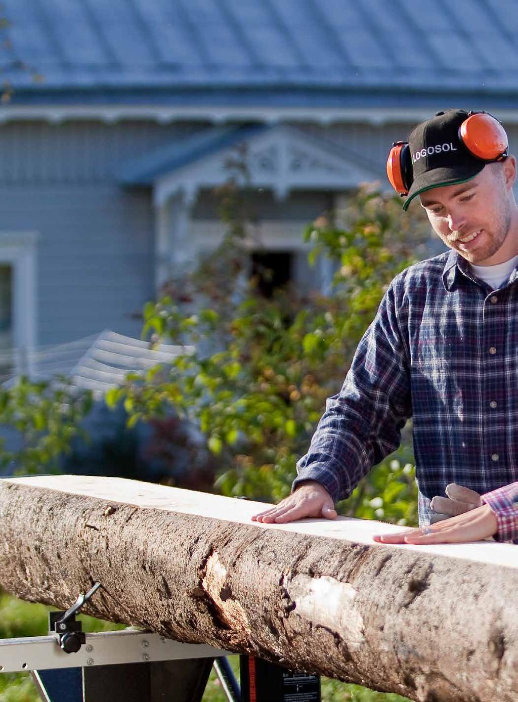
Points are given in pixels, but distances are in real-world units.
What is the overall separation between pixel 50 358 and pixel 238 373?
412 inches

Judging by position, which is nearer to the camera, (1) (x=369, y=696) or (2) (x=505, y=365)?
(2) (x=505, y=365)

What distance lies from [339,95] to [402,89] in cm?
66

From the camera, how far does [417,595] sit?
438 cm

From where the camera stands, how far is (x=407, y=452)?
364 inches

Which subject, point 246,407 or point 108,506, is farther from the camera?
point 246,407

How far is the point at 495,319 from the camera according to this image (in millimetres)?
5817

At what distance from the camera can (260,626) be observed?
16.9 ft

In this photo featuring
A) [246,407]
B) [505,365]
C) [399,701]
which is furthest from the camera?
[246,407]

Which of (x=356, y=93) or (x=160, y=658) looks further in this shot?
(x=356, y=93)

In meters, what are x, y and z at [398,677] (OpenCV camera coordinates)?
(0.29, 0.67, 4.42)

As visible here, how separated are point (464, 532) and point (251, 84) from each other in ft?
56.4

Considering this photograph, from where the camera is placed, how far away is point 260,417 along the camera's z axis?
10.4 metres

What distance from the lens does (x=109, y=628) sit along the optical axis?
35.5 feet

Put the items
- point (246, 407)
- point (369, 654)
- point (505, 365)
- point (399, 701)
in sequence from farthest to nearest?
point (246, 407), point (399, 701), point (505, 365), point (369, 654)

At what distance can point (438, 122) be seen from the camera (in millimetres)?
5604

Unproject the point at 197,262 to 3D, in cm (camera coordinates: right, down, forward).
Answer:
(-59, -84, 2053)

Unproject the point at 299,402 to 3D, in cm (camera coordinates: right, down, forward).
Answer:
(20, 25, 1068)

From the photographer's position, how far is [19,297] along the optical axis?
21686mm

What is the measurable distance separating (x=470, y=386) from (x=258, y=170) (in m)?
15.8

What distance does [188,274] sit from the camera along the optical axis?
18649mm

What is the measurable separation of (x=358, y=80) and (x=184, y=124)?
1849 mm

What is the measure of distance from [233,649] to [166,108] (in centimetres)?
1630
